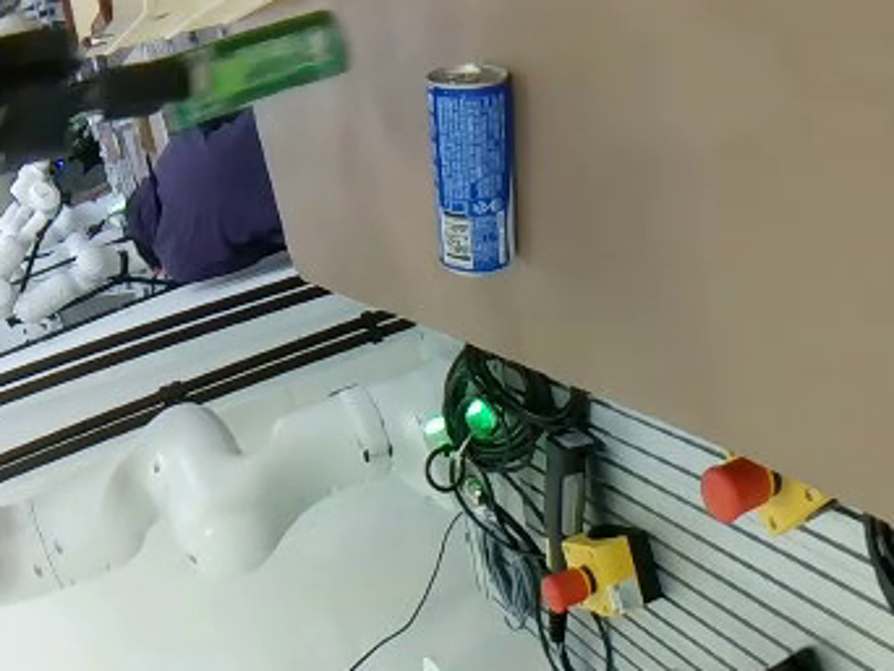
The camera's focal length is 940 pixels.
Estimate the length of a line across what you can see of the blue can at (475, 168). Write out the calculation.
Actual span ~ 4.9 cm
Endpoints: (436, 171), (511, 166)
Span in the image = sqrt((511 - 436)**2 + (171 - 166)**2) = 75 px
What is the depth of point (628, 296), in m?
0.537
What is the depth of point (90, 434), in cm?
164.9
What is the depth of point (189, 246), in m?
2.183
